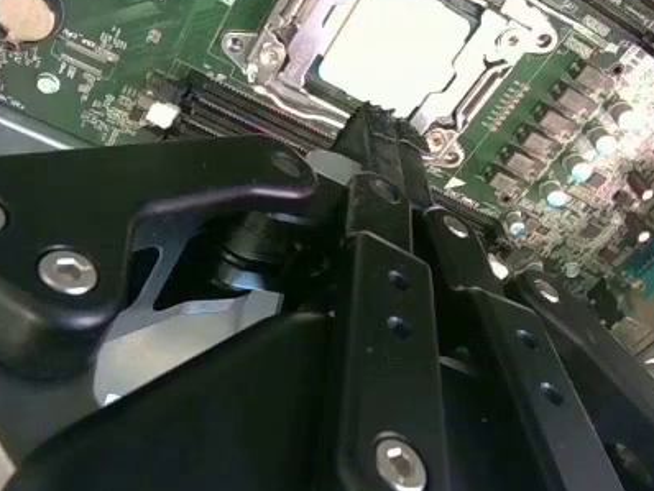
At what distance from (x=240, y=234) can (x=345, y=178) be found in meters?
0.031

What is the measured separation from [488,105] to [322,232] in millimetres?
149

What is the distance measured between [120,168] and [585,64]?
0.623 feet

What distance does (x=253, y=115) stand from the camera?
0.780ft

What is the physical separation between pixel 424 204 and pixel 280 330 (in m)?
0.057

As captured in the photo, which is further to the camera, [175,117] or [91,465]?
[175,117]

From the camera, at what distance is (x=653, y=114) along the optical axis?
0.801 ft

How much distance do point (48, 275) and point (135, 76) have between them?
0.583ft

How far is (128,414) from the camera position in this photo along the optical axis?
6.5 centimetres

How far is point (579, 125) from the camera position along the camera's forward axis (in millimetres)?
247

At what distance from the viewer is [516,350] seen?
0.089 meters

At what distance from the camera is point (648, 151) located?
255 mm

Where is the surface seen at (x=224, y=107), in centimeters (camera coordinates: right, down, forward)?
(-3.7, -5.0, 23.5)

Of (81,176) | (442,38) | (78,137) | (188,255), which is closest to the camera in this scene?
(81,176)

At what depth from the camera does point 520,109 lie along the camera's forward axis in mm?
242

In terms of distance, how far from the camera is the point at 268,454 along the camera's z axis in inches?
2.68

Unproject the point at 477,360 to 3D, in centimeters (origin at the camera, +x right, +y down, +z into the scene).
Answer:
(2.1, 1.6, 9.3)

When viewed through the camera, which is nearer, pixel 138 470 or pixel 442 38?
pixel 138 470

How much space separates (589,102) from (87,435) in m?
0.226

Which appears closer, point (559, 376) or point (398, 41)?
point (559, 376)

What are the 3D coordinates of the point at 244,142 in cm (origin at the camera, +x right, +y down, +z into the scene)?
(-1.4, -1.7, 10.9)

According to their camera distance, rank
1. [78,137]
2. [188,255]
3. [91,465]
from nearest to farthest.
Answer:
[91,465] < [188,255] < [78,137]

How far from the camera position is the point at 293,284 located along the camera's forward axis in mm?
113
